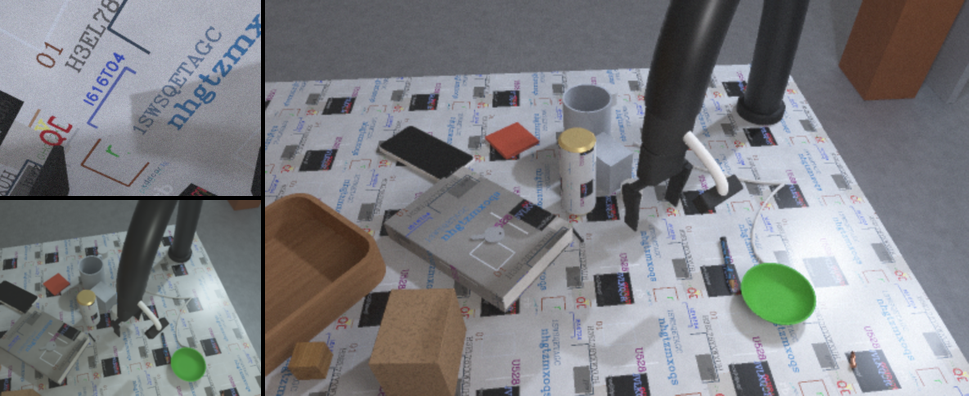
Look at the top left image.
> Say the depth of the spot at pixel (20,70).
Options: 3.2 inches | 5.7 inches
5.7 inches
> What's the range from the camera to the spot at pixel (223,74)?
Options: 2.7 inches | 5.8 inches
5.8 inches
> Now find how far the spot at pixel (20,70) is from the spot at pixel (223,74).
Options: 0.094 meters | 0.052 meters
0.094 meters
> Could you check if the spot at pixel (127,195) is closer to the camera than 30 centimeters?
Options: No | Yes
Yes
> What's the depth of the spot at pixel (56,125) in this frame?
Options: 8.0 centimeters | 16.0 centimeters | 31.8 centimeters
16.0 centimeters
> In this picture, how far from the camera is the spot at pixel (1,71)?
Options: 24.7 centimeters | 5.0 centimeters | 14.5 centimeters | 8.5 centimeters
14.5 centimeters
